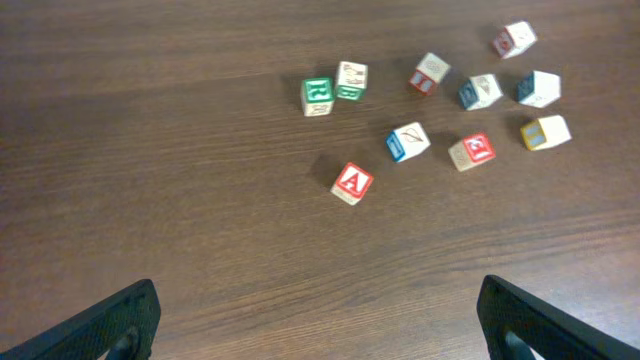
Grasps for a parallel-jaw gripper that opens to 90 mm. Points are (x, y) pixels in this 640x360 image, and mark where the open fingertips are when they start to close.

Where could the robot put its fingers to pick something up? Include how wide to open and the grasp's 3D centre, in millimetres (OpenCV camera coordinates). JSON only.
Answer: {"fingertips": [[313, 75], [317, 129]], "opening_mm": 70, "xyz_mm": [-6, -91, 376]}

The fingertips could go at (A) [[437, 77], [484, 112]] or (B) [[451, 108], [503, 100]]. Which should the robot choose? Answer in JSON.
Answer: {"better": "B", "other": "blocked"}

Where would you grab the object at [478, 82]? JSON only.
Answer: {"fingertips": [[449, 81], [498, 112]]}

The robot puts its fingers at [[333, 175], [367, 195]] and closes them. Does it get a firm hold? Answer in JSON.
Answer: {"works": true}

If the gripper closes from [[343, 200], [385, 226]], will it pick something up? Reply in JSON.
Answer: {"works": false, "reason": "finger_hits_object"}

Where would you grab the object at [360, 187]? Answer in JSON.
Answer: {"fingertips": [[329, 173], [369, 199]]}

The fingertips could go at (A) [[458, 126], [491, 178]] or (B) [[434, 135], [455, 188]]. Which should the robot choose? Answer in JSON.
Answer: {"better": "A", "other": "slips"}

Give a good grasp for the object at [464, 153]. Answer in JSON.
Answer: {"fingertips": [[456, 130], [477, 182]]}

